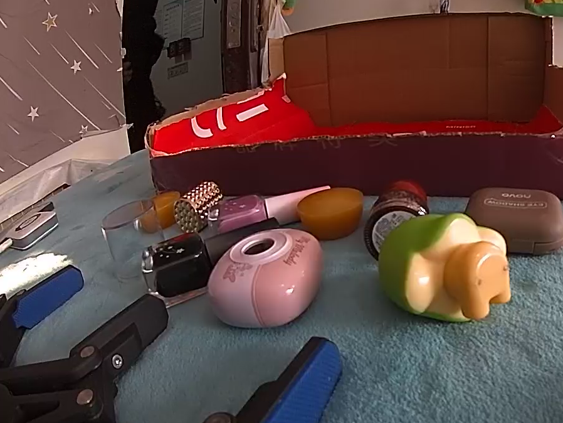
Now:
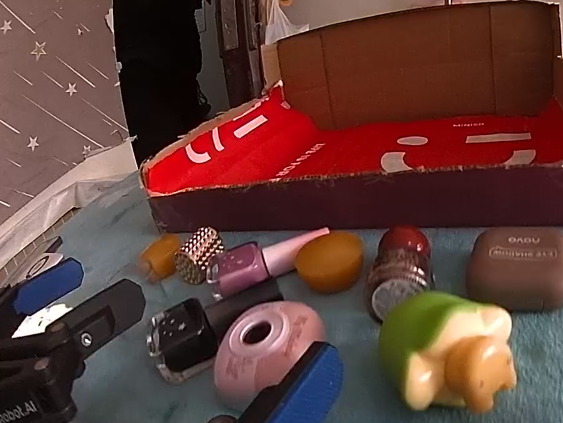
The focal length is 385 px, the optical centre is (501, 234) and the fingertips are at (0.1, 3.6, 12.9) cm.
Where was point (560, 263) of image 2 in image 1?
[550, 212]
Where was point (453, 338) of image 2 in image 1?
[453, 243]
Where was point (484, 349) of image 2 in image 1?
[483, 253]
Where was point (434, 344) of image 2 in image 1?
[435, 245]
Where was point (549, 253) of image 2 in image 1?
[540, 204]
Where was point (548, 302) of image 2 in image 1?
[539, 244]
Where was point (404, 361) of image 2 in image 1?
[405, 261]
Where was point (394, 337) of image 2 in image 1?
[396, 246]
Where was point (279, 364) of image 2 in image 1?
[279, 271]
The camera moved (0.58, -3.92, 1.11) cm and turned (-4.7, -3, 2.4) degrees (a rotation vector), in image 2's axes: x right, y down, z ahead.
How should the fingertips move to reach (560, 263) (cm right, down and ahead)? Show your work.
Match in image 1: (550, 212)
Lens distortion: small
With the camera's turn undone = (550, 212) rotated by (4.7, 3, -2.4) degrees = (569, 177)
Shift in y = 177 - 263 = -86 px
Pixels from centre = 177 - 234 = -57 px
Depth = (focal length * move down - pixels from centre * move ahead) / shift = (385 * (-3.92) - (-57) * 1.11) / (-86) = (-1509.2 - (-63.27)) / (-86) = -1445.93 / (-86) = 16.8 cm
Right of the camera = (x - centre x) * depth / focal length = (560 - 501) * 16.8 / 385 = 2.6 cm
Down from the camera = (y - centre y) * depth / focal length = (263 - 234) * 16.8 / 385 = 1.3 cm
Offset = (right, down, depth) - fingertips = (2.6, 1.3, 16.8) - (0.1, 3.6, 12.9) = (2.5, -2.3, 3.9) cm
Would closing now pinch that exact spot? no
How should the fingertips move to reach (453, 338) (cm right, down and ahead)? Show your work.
Match in image 1: (453, 243)
Lens distortion: small
With the camera's turn undone = (453, 243) rotated by (4.7, 3, -2.4) degrees = (473, 213)
Shift in y = 213 - 338 = -125 px
Pixels from centre = 213 - 234 = -21 px
Depth = (focal length * move down - pixels from centre * move ahead) / shift = (385 * (-3.92) - (-21) * 1.11) / (-125) = (-1509.2 - (-23.31)) / (-125) = -1485.89 / (-125) = 11.9 cm
Right of the camera = (x - centre x) * depth / focal length = (453 - 501) * 11.9 / 385 = -1.5 cm
Down from the camera = (y - centre y) * depth / focal length = (338 - 234) * 11.9 / 385 = 3.2 cm
Offset = (right, down, depth) - fingertips = (-1.5, 3.2, 11.9) - (0.1, 3.6, 12.9) = (-1.6, -0.4, -1.0) cm
Would closing now pinch that exact spot? yes
